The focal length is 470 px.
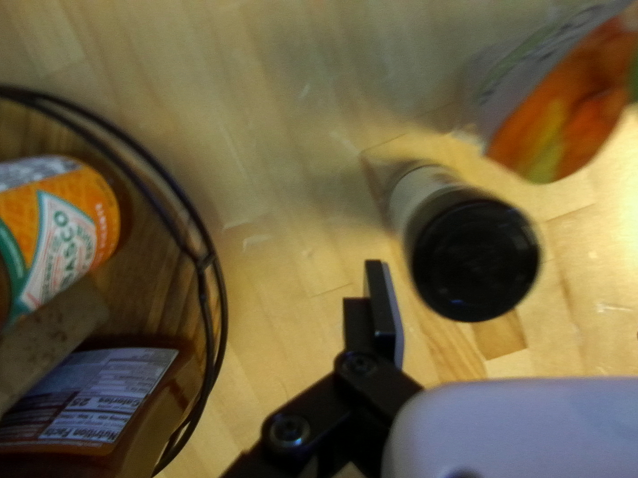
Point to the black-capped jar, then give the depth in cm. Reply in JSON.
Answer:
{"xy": [475, 256], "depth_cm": 15.4}

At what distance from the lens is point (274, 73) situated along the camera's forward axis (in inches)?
9.56

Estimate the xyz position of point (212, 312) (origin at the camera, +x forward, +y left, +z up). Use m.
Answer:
(0.255, 0.058, -0.040)

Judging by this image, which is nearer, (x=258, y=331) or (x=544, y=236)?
(x=544, y=236)

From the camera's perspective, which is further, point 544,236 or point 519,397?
point 544,236

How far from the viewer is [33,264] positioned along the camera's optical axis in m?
0.159

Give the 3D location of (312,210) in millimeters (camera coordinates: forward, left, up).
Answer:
(262, 3, 16)

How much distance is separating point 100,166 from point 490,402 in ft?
0.680

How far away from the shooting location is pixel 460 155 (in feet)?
0.825

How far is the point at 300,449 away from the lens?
91 mm

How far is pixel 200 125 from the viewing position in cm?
25.1

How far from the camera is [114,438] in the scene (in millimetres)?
179

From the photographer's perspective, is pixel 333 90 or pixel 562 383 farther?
pixel 333 90

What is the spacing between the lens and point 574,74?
139 millimetres

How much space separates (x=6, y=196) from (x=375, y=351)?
13.4cm

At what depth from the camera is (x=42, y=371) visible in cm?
19.3

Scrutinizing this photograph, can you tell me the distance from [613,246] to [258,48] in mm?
224

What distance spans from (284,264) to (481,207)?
14.3 cm
